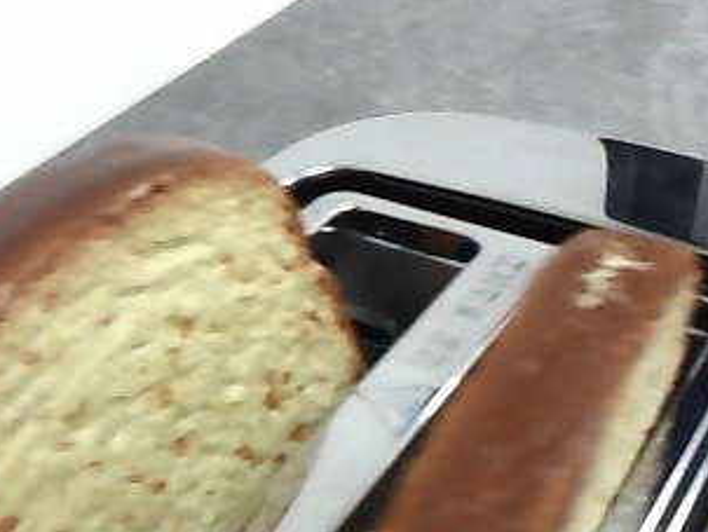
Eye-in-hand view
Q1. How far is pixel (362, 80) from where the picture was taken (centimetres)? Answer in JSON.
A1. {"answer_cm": 72.5}

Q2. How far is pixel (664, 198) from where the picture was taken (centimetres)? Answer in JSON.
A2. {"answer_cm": 23.4}

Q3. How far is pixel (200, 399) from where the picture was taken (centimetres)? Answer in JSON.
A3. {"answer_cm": 17.9}

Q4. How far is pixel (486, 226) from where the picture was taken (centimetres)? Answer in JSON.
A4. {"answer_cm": 24.7}

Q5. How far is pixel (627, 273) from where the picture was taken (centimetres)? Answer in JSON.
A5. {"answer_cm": 14.9}

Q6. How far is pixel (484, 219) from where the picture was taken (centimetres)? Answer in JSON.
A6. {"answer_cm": 24.8}

